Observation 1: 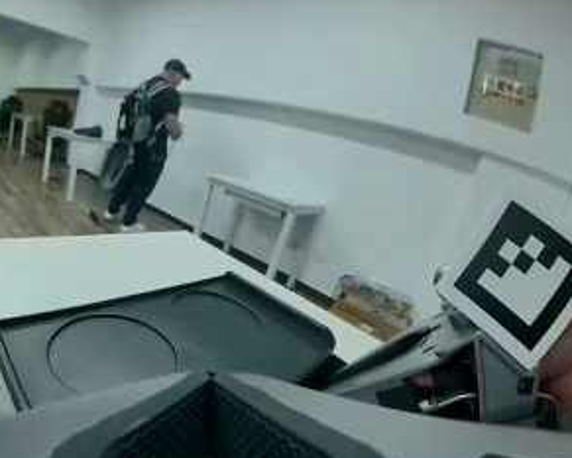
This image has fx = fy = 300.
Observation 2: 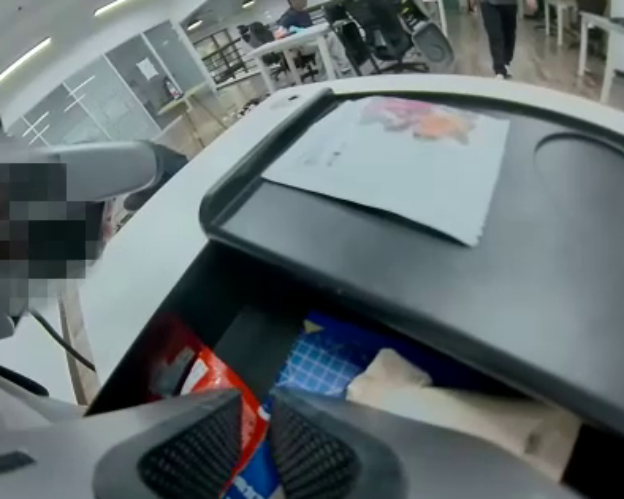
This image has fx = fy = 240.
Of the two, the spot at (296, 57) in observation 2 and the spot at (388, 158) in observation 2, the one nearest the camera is the spot at (388, 158) in observation 2.
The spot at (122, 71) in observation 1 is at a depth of 3.25 m.
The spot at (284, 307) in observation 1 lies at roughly 0.29 m from the camera.
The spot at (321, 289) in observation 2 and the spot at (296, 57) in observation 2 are 3.40 m apart.
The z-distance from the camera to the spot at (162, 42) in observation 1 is 2.93 m.
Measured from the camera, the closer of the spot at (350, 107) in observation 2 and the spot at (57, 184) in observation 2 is the spot at (57, 184) in observation 2.
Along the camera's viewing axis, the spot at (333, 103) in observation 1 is 2.27 m out.
